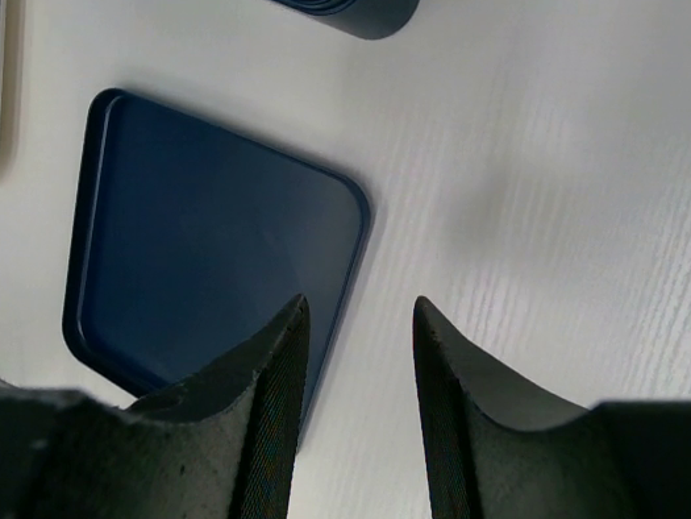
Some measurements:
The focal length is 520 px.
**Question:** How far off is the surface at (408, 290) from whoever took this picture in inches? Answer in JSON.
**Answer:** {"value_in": 10.0}

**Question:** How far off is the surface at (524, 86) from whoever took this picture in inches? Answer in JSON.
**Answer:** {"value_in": 8.4}

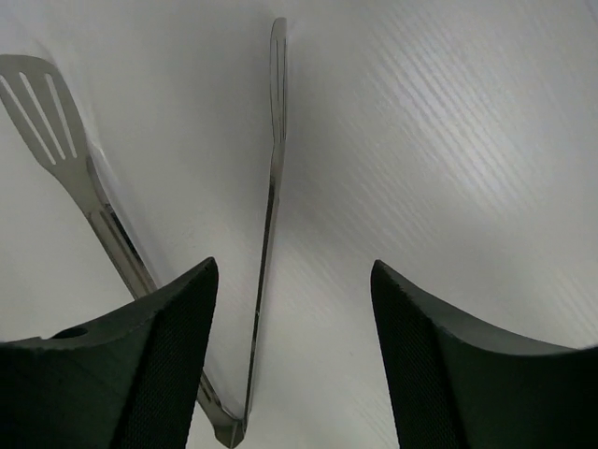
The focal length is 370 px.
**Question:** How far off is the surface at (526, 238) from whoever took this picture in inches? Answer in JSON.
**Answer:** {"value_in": 8.0}

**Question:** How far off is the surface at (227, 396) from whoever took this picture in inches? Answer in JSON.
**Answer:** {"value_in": 10.6}

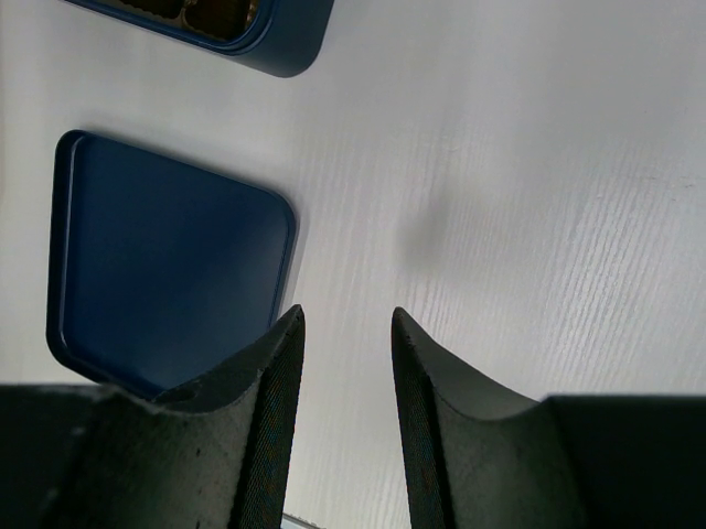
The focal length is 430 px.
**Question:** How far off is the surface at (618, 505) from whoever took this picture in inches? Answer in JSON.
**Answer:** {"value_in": 1.2}

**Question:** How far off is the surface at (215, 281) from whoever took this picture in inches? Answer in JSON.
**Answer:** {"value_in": 11.3}

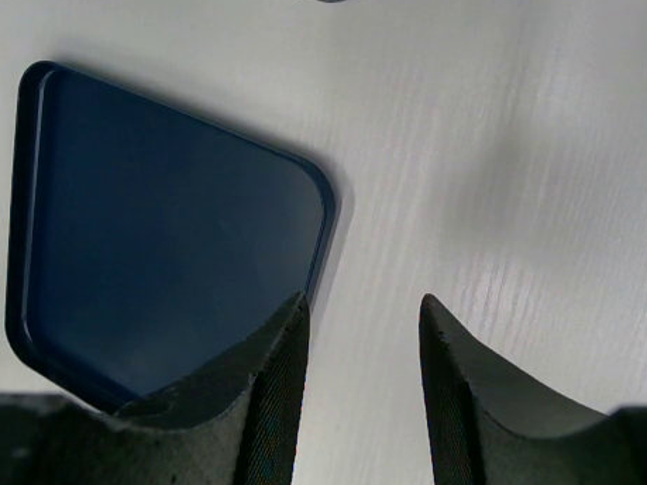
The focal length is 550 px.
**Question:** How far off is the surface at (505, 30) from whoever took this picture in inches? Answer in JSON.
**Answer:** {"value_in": 7.7}

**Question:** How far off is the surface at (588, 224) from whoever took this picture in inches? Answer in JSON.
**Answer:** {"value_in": 7.8}

